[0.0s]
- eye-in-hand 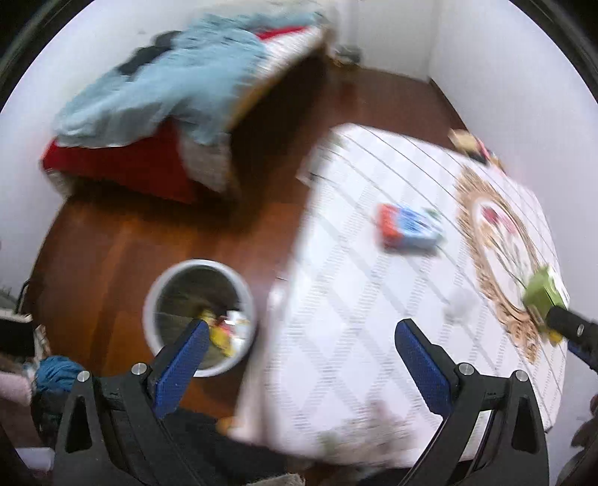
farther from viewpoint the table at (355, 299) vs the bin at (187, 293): the bin
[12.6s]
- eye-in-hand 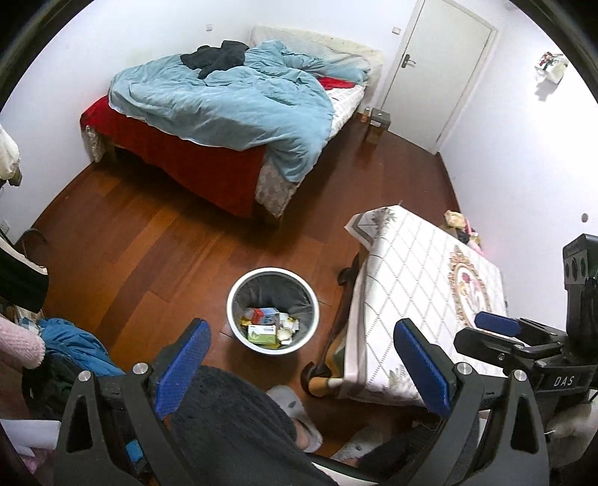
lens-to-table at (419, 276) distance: 21.5 inches
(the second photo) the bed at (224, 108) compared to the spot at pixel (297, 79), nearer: the bed at (224, 108)
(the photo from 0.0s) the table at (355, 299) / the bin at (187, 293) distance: 16.7 inches
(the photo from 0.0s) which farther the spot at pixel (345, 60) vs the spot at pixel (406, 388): the spot at pixel (345, 60)
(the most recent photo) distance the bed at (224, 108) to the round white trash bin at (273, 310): 28.1 inches
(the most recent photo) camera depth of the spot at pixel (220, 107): 25.2 inches
